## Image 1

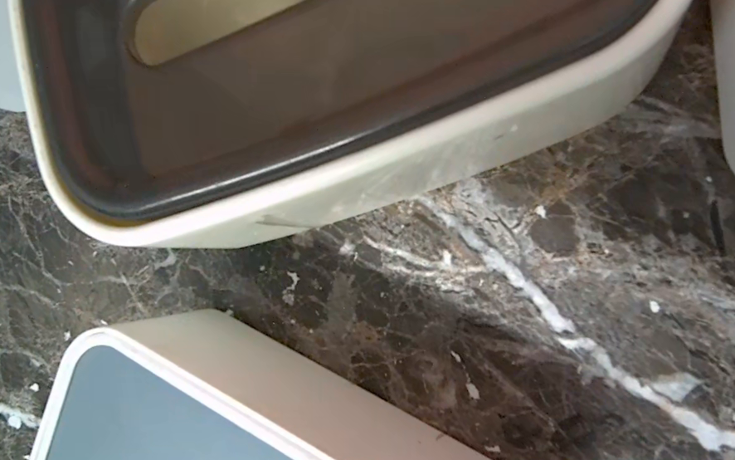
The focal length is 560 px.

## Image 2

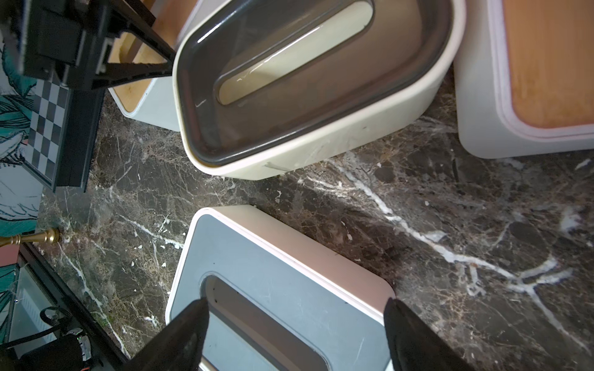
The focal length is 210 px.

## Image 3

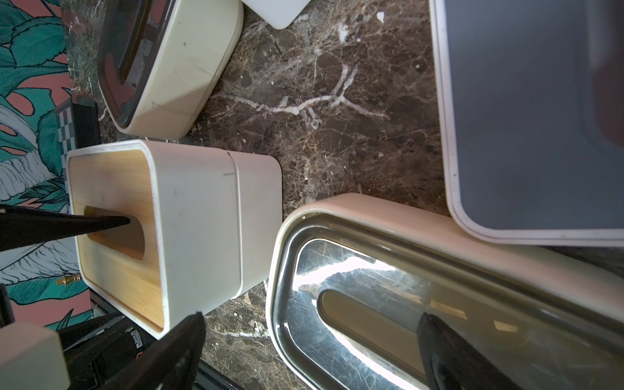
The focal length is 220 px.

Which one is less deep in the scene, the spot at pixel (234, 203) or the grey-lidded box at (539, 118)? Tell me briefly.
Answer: The grey-lidded box at (539, 118), by the look of it.
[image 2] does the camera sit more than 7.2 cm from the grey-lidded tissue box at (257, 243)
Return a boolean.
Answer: true
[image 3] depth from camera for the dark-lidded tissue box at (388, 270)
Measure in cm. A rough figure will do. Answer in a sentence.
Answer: It's roughly 12 cm from the lens.
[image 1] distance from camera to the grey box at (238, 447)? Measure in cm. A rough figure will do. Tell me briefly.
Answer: 17 cm.
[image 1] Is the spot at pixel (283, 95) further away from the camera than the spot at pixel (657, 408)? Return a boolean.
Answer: false
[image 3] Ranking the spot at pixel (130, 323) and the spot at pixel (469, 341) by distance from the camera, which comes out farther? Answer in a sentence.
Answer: The spot at pixel (130, 323) is further away.
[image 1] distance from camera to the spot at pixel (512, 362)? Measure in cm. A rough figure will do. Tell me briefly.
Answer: Depth: 20 cm.
